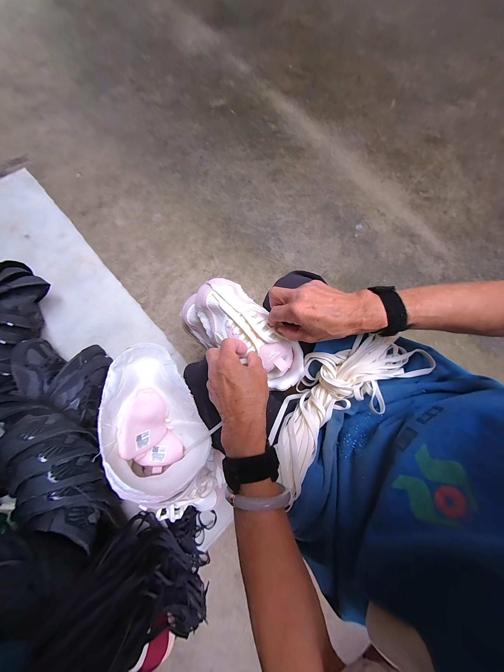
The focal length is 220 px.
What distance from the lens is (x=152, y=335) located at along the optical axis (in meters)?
0.778

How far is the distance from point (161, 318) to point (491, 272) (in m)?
1.299

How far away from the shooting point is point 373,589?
214 millimetres

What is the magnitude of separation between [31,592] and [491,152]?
2262 mm

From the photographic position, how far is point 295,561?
19.3cm

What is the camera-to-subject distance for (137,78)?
1.191 metres

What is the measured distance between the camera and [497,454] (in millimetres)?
188

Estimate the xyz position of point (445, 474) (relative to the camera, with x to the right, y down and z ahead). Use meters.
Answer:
(0.190, 0.135, 0.214)

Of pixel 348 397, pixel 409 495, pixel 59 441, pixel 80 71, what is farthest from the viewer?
pixel 80 71

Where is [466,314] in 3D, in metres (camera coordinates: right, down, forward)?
(0.237, -0.023, 0.240)

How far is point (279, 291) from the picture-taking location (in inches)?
11.67

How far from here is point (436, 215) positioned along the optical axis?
958 millimetres

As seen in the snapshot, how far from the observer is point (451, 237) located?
3.076 feet

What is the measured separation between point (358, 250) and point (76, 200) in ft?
4.022

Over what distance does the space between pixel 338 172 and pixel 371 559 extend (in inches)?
51.63

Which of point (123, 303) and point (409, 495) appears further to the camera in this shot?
point (123, 303)

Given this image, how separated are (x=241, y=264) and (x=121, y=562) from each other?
2.967ft

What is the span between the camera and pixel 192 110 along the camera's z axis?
115.7cm

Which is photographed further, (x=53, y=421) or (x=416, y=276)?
(x=416, y=276)

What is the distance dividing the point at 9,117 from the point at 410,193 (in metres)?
1.994

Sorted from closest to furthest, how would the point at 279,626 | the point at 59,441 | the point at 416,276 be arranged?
1. the point at 279,626
2. the point at 59,441
3. the point at 416,276

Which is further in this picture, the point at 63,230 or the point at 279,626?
the point at 63,230

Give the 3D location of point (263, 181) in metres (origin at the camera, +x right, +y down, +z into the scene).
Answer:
(0.051, -0.703, 0.993)
